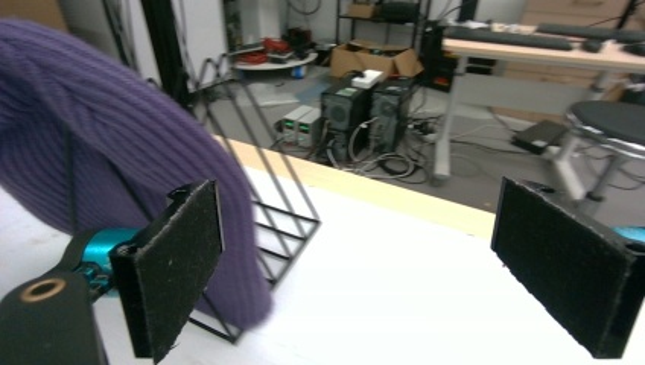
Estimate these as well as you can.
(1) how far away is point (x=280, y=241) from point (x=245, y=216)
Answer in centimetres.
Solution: ~13.5 centimetres
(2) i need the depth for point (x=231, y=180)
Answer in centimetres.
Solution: The camera is 20.3 centimetres from point (x=231, y=180).
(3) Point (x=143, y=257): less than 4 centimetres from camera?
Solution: No.
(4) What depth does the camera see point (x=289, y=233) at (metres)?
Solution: That's 0.361 metres.
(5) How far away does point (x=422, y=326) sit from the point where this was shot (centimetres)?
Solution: I'd say 27.6 centimetres.
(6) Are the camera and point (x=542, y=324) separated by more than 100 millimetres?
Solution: Yes.
